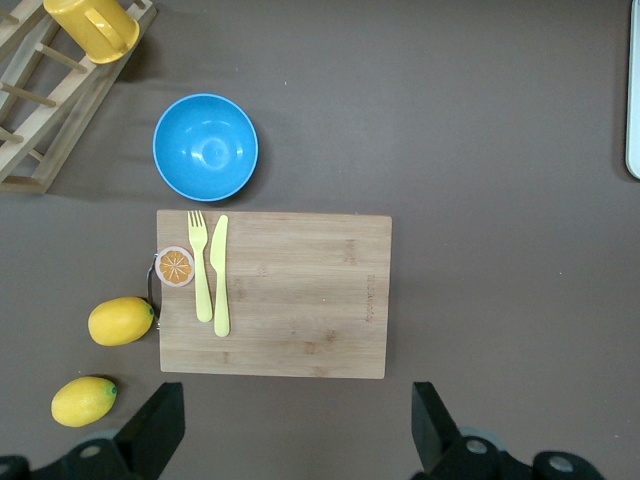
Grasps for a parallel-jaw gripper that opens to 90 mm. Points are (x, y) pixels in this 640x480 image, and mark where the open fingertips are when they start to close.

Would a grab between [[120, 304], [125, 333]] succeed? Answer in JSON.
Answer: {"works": false, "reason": "too_narrow"}

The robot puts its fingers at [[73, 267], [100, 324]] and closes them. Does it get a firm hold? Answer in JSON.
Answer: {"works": false, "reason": "finger_hits_object"}

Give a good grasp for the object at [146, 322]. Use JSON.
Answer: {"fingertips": [[109, 292], [141, 343]]}

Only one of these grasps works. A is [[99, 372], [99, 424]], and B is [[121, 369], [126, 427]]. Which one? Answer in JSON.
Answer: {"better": "A", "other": "misses"}

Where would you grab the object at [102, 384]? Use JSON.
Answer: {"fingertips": [[67, 374], [109, 420]]}

